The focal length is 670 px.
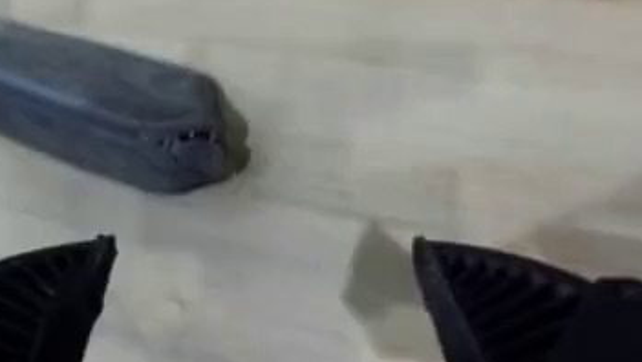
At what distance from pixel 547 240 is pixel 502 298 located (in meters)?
0.217

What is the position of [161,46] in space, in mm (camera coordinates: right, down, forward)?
(-105, -89, 434)

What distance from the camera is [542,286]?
15.1cm

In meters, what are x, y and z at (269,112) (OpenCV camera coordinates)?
(-0.032, -0.042, 0.407)

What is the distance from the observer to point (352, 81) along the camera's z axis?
1.284 feet

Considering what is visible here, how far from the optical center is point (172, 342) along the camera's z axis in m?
0.420

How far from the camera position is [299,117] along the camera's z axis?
40.0 cm

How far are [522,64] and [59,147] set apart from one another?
10.73 inches

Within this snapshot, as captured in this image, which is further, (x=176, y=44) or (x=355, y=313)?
(x=176, y=44)

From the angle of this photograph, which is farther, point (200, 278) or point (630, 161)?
point (200, 278)

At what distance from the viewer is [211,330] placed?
1.351 ft

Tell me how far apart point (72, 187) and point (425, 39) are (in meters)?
0.255

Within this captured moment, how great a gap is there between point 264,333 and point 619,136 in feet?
0.723

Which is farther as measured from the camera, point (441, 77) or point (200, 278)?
point (200, 278)

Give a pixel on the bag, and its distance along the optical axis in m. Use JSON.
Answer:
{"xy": [77, 99], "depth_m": 0.346}

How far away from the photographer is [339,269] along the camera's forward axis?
387 millimetres

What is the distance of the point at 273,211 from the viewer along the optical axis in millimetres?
402

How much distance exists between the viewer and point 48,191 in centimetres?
45.9
